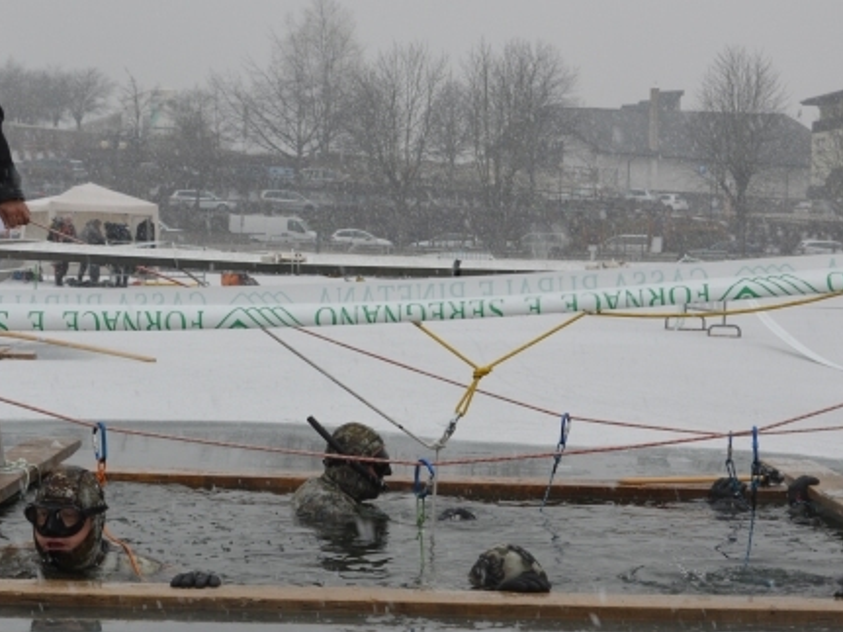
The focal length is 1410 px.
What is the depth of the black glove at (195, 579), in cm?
428.9
